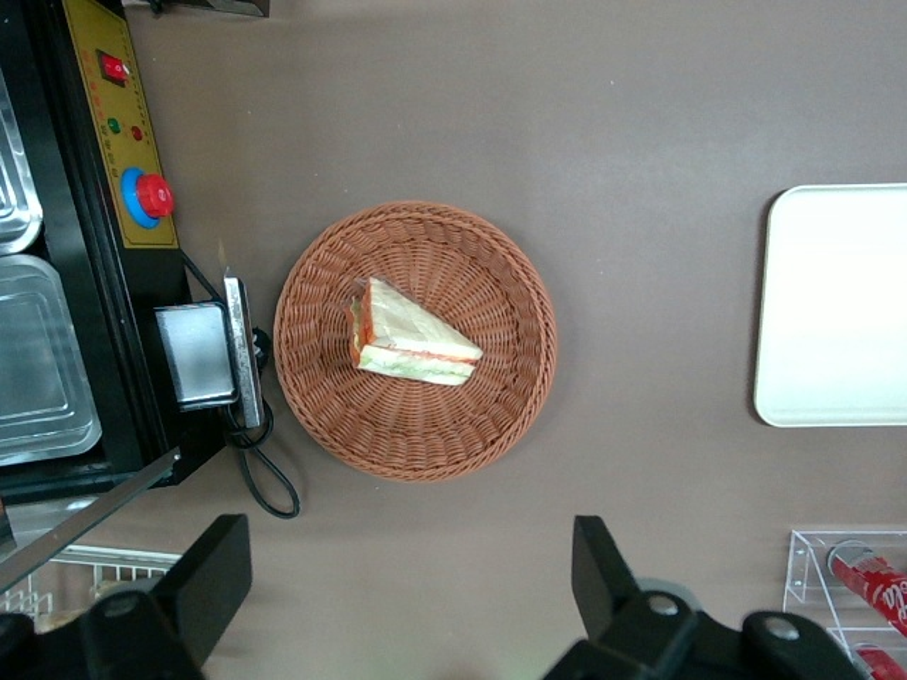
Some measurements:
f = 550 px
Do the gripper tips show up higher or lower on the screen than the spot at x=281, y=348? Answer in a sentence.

The gripper tips are lower in the shot.

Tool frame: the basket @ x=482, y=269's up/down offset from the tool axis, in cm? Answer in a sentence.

In the gripper frame, the basket @ x=482, y=269's up/down displacement from the approach line is 6.3 cm up.

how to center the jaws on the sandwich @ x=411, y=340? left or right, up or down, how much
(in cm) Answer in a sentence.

The lateral and vertical move bringing the gripper in line with the sandwich @ x=411, y=340 is 2.8 cm to the left and 0.1 cm up.

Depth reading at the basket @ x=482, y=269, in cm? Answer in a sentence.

Looking through the camera, the basket @ x=482, y=269 is about 58.7 cm away.

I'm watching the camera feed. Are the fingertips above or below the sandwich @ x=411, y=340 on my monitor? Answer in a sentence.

In the camera image, the fingertips are below the sandwich @ x=411, y=340.

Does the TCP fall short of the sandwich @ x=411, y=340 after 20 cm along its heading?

Yes

